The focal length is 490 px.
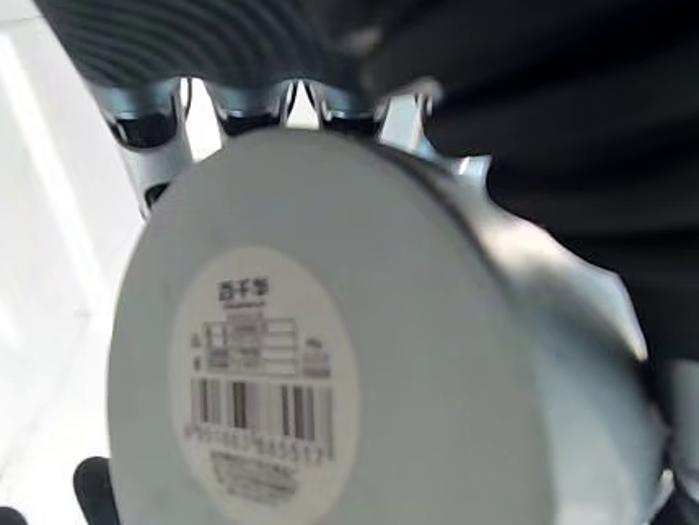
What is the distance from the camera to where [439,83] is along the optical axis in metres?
0.060

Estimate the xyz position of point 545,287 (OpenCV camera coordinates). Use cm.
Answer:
(2.6, 0.3, 6.5)

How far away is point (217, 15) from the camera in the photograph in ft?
0.238

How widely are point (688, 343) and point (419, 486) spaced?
4.0 cm

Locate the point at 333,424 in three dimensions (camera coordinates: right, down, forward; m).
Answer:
(-0.002, 0.024, 0.071)

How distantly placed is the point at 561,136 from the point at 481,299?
2.0cm

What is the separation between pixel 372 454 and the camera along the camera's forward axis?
0.229 feet

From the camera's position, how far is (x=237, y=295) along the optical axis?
0.080 m

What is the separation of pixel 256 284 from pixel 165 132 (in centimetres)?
5.2

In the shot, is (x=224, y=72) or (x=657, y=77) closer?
(x=657, y=77)

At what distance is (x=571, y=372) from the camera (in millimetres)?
60

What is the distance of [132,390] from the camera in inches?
3.89

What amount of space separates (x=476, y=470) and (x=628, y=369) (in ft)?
0.095

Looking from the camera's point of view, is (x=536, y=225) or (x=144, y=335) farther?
(x=144, y=335)

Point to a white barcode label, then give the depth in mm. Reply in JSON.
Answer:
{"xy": [259, 393], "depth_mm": 77}

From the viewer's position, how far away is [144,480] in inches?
3.79

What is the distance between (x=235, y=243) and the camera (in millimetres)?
80

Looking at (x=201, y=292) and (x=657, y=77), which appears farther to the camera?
(x=201, y=292)
